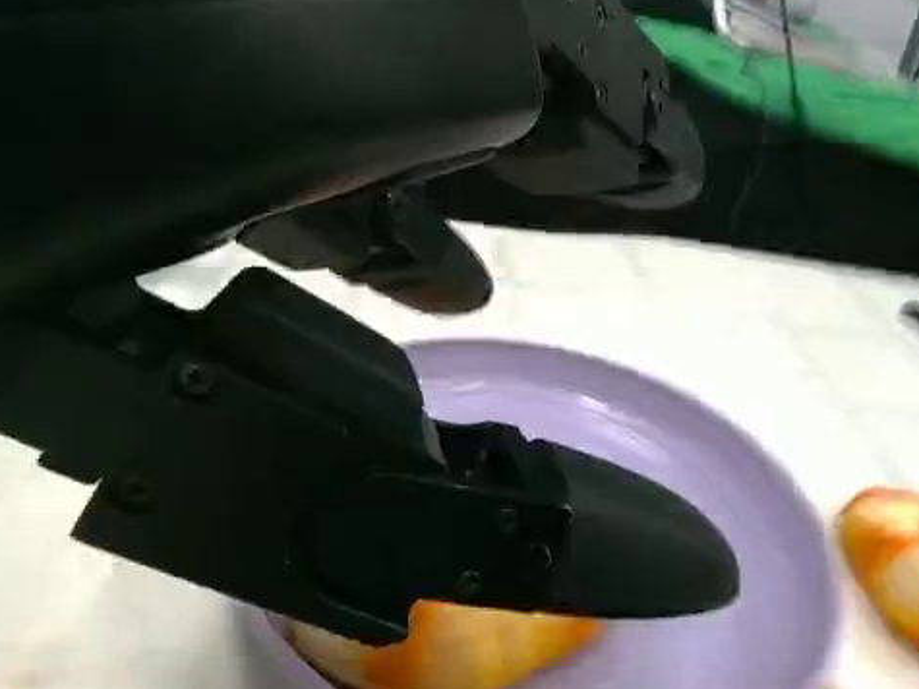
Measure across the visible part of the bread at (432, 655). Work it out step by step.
True size ≈ 7.4 cm
Endpoints: (294, 648), (560, 663)
Apparent size = √((560 - 294)² + (663 - 648)²) = 266 px
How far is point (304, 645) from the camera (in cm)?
19.6
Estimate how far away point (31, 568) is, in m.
0.22
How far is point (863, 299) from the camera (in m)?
0.53
